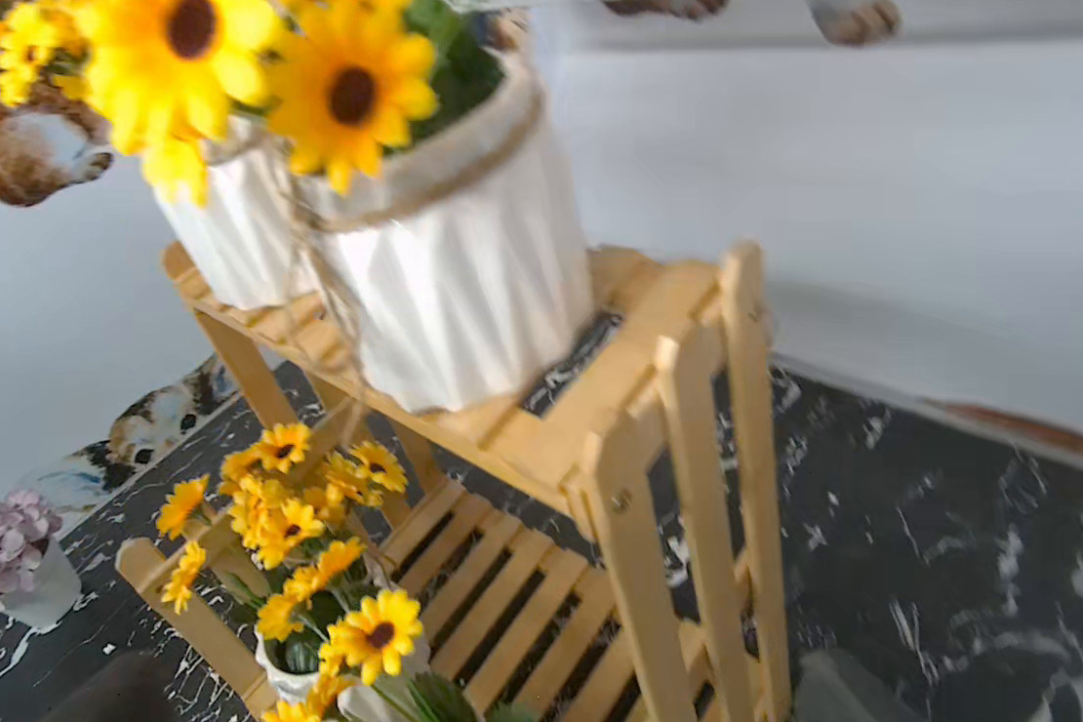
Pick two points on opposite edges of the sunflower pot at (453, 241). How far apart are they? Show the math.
Actual span ≈ 7.9 cm
Edge pixels: (418, 144), (514, 391)
Apparent span = √((514 − 418)² + (391 − 144)²) = 265 px
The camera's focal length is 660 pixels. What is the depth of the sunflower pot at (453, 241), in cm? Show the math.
Distance = focal length × actual span / apparent span = 660 × 7.9 / 265 = 19.7 cm
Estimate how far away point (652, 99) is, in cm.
54.3
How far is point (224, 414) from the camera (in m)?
0.75
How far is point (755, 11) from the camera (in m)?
0.45
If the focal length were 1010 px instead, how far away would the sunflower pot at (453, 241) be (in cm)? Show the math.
Distance = focal length × actual span / apparent span = 1010 × 7.9 / 265 = 30.1 cm
